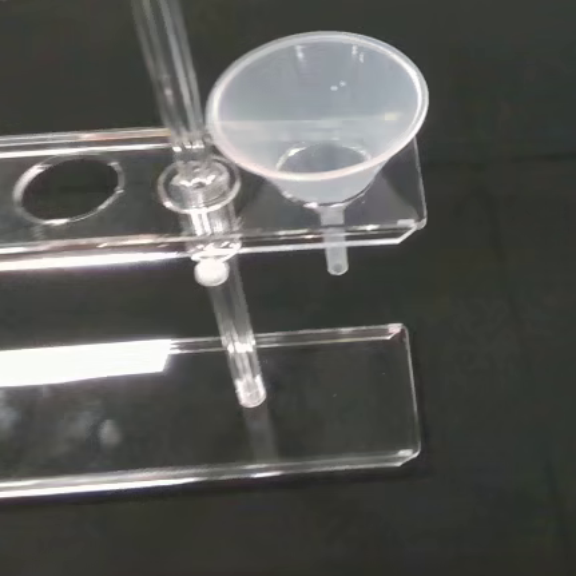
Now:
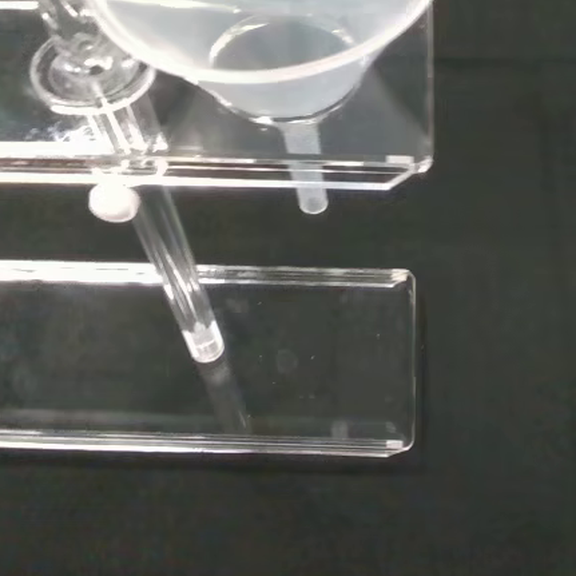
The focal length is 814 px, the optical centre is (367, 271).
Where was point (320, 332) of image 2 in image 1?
[337, 377]
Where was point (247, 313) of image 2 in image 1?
[281, 368]
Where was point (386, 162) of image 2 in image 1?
[396, 224]
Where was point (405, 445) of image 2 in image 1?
[413, 453]
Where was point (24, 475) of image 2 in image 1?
[119, 504]
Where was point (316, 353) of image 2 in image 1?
[336, 393]
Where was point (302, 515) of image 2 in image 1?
[340, 513]
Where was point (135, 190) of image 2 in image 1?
[224, 262]
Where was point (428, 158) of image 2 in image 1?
[424, 219]
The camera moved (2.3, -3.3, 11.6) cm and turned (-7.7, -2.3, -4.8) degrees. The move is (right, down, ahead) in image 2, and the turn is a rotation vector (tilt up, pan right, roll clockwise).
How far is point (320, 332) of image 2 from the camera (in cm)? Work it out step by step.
Same point in image 1: (337, 377)
Lens distortion: small
Without the rotation = (337, 377) rotated by (7.7, 2.3, 4.8) degrees = (366, 266)
Shift in y = 266 − 332 = -66 px
Pixels from centre = 266 − 271 = -5 px
Depth = (focal length × move down − pixels from centre × move ahead) ÷ shift = (814 × (-3.3) − (-5) × 11.6) ÷ (-66) = (-2686.2 − (-58)) ÷ (-66) = -2628.2 ÷ (-66) = 39.8 cm
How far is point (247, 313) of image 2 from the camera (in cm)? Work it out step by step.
Same point in image 1: (281, 368)
Lens distortion: small
Without the rotation = (281, 368) rotated by (7.7, 2.3, 4.8) degrees = (311, 252)
Shift in x = 311 − 247 = 64 px
Pixels from centre = 311 − 367 = -56 px
Depth = (focal length × move right − pixels from centre × move ahead) ÷ shift = (814 × 2.3 − (-56) × 11.6) ÷ 64 = (1872.2 − (-649.6)) ÷ 64 = 2521.8 ÷ 64 = 39.4 cm
